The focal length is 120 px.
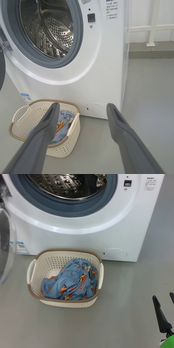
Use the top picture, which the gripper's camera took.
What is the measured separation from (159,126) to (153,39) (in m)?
0.806

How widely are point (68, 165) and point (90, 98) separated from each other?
0.271 m

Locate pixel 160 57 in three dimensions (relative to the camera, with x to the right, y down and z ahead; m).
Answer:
(0.598, -0.244, 1.021)

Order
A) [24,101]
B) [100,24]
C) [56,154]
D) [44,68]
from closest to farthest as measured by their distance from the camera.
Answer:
[100,24] < [56,154] < [44,68] < [24,101]

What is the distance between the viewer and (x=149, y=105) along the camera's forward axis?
2.084ft

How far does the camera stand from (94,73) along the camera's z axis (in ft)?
1.440

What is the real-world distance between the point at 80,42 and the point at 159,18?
948mm

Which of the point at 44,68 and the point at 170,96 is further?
the point at 170,96

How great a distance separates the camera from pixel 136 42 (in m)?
1.145

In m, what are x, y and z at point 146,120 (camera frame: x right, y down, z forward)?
(0.269, 0.155, 0.565)

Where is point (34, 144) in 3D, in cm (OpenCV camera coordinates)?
(-2.9, 3.1, 6.3)

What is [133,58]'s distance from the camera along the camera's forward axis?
3.577 ft

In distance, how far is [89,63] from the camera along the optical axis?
43.4 centimetres

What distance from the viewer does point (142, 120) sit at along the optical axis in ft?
1.869

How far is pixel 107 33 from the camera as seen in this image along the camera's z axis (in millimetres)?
342

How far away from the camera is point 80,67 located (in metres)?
0.459

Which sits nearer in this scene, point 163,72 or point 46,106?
point 46,106

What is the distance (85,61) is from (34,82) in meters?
0.290

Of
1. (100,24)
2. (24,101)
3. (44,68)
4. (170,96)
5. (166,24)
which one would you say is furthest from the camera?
(166,24)

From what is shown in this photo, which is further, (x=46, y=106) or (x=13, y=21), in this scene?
(x=46, y=106)

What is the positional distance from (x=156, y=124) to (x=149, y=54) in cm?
69.6

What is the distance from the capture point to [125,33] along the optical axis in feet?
1.184

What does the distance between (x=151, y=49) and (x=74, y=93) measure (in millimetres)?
853
